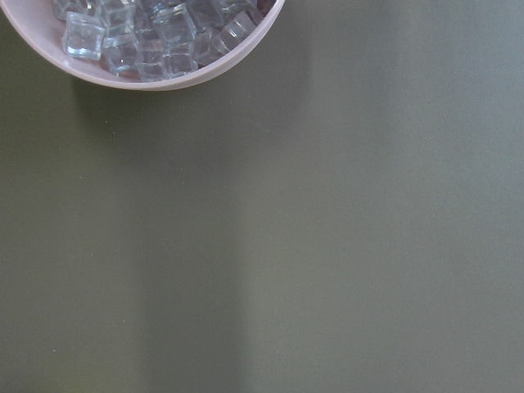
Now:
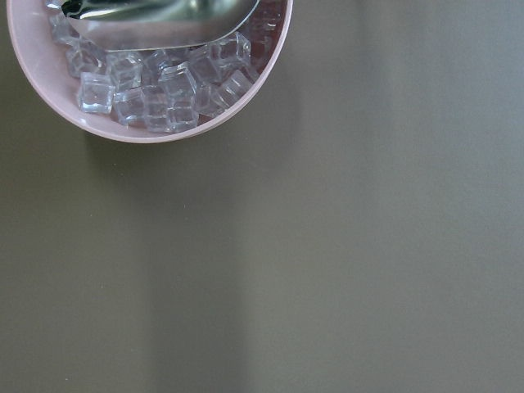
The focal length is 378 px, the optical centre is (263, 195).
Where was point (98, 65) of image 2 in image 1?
[87, 6]
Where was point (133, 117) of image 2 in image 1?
[126, 67]
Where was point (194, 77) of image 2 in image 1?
[193, 20]
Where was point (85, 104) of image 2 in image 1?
[71, 48]
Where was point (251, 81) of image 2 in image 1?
[256, 23]
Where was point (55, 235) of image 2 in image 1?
[42, 198]
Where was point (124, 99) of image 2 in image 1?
[114, 44]
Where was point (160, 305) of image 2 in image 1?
[154, 274]
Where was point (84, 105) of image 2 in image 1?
[70, 49]
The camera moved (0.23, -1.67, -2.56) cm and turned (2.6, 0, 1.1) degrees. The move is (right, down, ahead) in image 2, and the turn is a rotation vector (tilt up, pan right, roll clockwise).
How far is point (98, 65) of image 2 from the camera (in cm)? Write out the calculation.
Same point in image 1: (87, 6)
Lens distortion: small
Corrected for the turn = (87, 6) rotated by (-2.6, 0, -1.1) degrees = (87, 30)
Parallax in y = 30 - 65 = -35 px
Pixels from centre = 30 - 195 = -165 px
Depth = (focal length × move down - pixels from centre × move ahead) / parallax = (378 × (-1.67) - (-165) × (-2.56)) / (-35) = (-631.26 - 422.4) / (-35) = -1053.66 / (-35) = 30.1 cm
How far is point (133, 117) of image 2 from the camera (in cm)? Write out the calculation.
Same point in image 1: (126, 67)
Lens distortion: small
Corrected for the turn = (126, 67) rotated by (-2.6, 0, -1.1) degrees = (126, 88)
Parallax in y = 88 - 117 = -29 px
Pixels from centre = 88 - 195 = -107 px
Depth = (focal length × move down - pixels from centre × move ahead) / parallax = (378 × (-1.67) - (-107) × (-2.56)) / (-29) = (-631.26 - 273.92) / (-29) = -905.18 / (-29) = 31.2 cm
